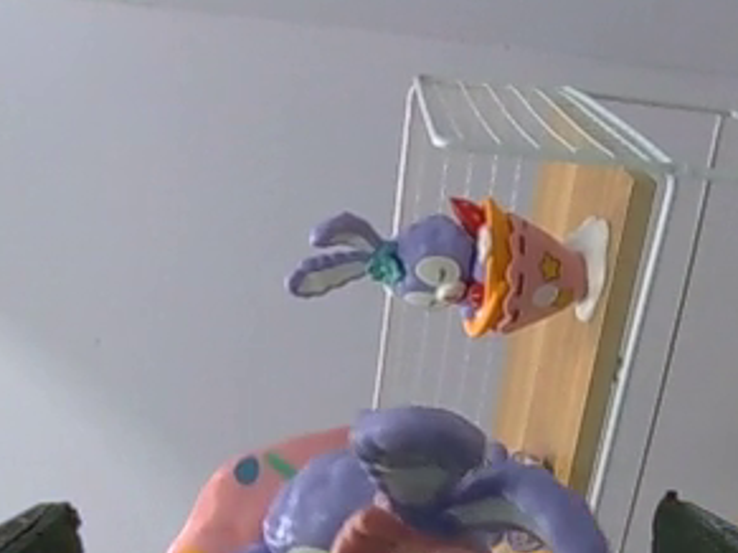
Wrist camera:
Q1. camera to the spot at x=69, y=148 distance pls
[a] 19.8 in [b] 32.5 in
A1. b

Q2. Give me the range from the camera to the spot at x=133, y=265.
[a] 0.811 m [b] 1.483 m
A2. a

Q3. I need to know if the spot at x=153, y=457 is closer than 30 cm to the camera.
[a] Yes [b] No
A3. b

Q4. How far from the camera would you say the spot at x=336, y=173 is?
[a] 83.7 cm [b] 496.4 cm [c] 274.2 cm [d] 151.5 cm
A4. a

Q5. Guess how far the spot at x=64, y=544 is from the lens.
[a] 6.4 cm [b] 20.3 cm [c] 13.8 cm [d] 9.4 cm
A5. c

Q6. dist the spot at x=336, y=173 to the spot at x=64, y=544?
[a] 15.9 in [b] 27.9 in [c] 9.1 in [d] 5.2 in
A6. b

